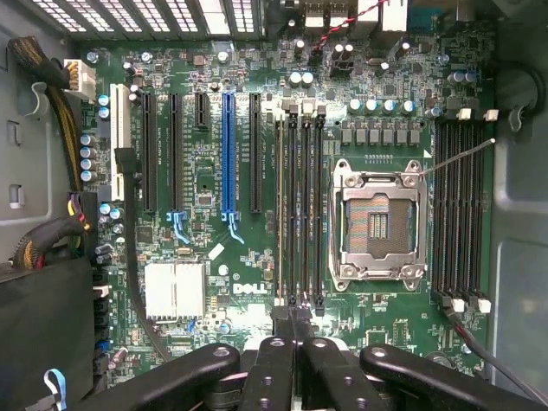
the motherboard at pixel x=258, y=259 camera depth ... 269mm.
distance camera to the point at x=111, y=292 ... 269mm.
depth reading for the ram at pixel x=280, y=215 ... 266mm.
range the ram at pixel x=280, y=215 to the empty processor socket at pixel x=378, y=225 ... 77mm.
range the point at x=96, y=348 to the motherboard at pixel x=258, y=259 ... 142mm.
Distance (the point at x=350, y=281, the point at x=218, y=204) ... 120mm.
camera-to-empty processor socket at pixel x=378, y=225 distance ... 266mm.
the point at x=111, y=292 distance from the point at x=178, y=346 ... 69mm.
